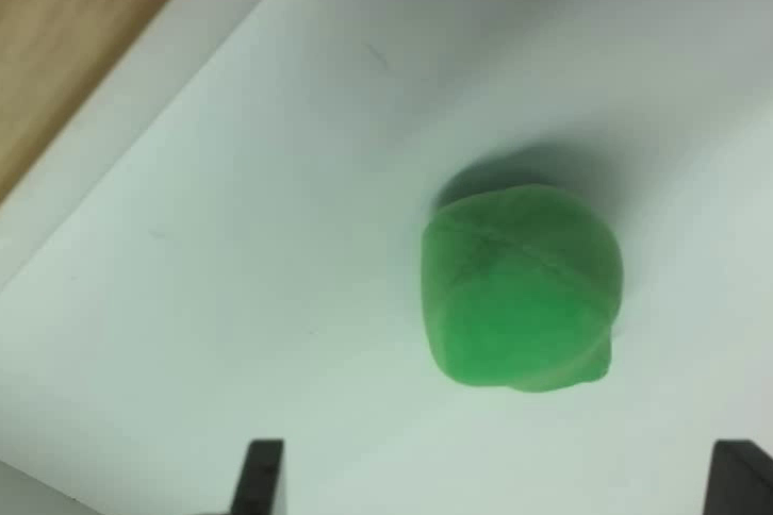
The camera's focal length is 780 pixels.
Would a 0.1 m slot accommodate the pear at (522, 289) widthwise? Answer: yes
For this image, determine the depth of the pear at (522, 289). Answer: 0.224 m
